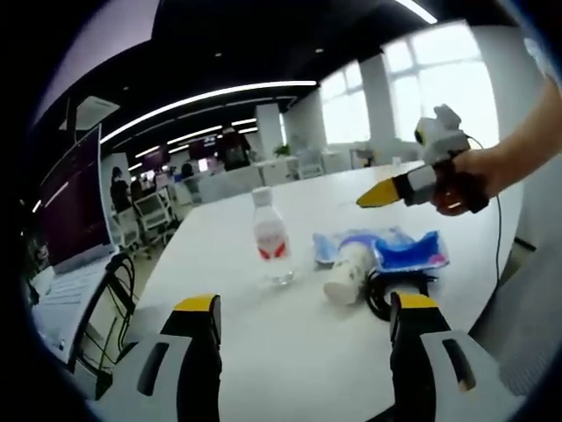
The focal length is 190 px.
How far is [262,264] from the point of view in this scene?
405 mm

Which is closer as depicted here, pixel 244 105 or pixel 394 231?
pixel 394 231

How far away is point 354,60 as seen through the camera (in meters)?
2.582

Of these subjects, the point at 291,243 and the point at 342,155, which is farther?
the point at 342,155

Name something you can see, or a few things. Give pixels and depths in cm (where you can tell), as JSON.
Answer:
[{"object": "black cable", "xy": [391, 292]}, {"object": "clear water bottle", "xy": [270, 242]}, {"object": "paper cup", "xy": [347, 272], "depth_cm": 25.3}, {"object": "white table", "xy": [263, 352], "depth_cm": 20.0}]

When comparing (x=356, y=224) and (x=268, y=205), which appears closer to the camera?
(x=268, y=205)

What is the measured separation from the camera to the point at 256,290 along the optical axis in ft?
1.065

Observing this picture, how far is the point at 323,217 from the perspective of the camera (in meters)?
0.601

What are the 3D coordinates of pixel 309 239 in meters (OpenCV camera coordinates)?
(0.024, 0.058, 0.480)

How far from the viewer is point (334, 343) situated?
0.203 m

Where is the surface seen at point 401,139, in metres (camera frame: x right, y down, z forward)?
(1.599, -1.222, 2.450)

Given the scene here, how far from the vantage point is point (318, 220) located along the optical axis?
1.916ft

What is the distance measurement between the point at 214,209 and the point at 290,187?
0.450 m

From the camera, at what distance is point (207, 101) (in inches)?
148.91

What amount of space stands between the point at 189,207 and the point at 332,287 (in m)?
4.947

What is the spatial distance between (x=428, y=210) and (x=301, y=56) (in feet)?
12.922

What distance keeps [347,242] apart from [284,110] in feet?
22.072

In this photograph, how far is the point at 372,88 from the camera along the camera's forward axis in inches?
99.33
